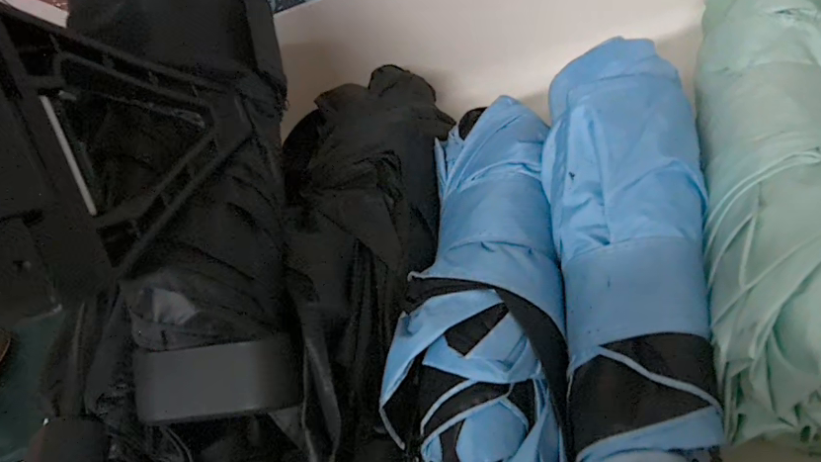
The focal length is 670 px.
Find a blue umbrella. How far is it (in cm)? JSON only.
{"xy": [624, 182], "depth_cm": 22.4}
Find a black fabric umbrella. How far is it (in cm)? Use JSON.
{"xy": [361, 149], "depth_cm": 28.4}
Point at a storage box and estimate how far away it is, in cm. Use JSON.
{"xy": [479, 18], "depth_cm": 32.9}
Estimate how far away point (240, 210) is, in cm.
22.1
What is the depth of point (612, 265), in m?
0.220
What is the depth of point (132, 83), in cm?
18.9
